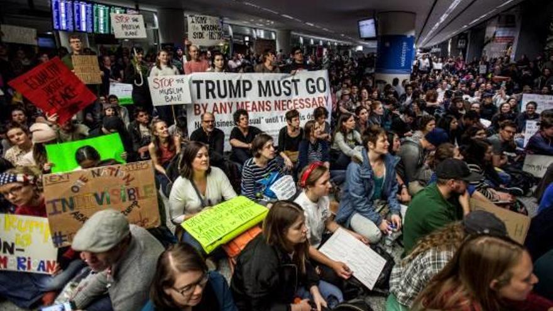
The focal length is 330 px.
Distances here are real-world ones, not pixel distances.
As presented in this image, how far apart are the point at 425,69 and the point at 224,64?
777 inches

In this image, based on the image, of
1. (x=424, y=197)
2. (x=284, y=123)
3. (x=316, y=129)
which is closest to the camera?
(x=424, y=197)

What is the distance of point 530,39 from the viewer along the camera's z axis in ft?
63.5

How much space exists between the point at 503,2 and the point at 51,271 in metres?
19.8

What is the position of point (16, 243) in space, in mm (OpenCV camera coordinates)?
(-2199, 745, 2797)

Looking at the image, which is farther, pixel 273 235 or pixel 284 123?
pixel 284 123

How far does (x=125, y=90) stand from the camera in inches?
296

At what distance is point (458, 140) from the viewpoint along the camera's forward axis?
6.52 meters

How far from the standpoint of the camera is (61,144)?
4.09 meters

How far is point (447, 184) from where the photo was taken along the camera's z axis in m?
2.81

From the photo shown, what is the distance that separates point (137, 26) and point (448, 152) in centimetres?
681

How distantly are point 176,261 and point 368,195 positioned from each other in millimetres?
2786

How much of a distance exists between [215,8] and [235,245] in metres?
15.8

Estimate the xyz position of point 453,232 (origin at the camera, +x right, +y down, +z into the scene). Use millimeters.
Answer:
(1147, 501, 2143)

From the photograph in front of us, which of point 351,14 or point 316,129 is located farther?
point 351,14

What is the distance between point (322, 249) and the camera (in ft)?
10.4

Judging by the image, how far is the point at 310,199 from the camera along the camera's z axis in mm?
3223

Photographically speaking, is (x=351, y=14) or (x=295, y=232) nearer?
(x=295, y=232)

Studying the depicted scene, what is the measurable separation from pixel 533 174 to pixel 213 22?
22.7ft

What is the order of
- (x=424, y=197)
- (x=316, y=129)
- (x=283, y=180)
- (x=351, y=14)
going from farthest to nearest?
(x=351, y=14) → (x=316, y=129) → (x=283, y=180) → (x=424, y=197)

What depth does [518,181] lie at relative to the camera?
5.26 metres

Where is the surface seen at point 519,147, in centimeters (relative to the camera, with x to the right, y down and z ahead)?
(479, -16, 652)

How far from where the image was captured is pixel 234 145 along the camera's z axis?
5316mm
